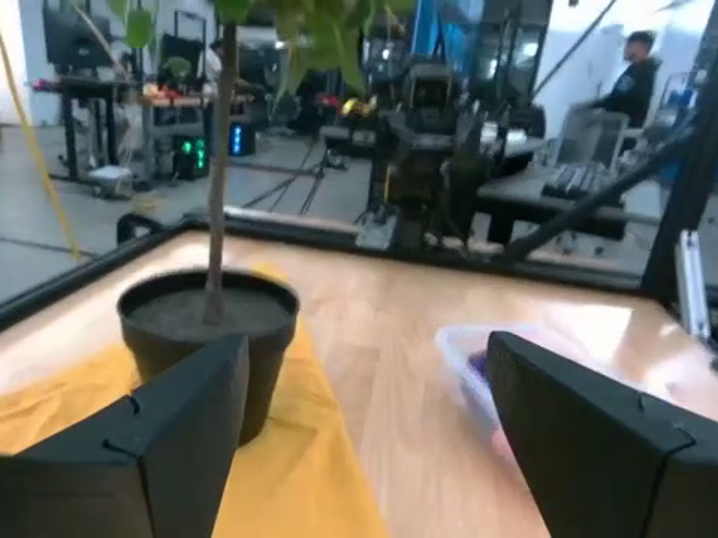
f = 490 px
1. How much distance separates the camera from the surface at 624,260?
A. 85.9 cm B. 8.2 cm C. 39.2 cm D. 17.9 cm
A
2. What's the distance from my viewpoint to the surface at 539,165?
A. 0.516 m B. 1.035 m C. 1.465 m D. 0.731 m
C
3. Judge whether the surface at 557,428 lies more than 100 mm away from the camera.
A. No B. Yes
A
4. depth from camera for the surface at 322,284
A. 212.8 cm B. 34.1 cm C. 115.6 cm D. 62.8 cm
D
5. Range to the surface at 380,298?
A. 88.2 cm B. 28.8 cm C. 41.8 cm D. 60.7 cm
D
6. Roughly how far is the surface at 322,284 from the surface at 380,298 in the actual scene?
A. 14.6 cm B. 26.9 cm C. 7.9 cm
C
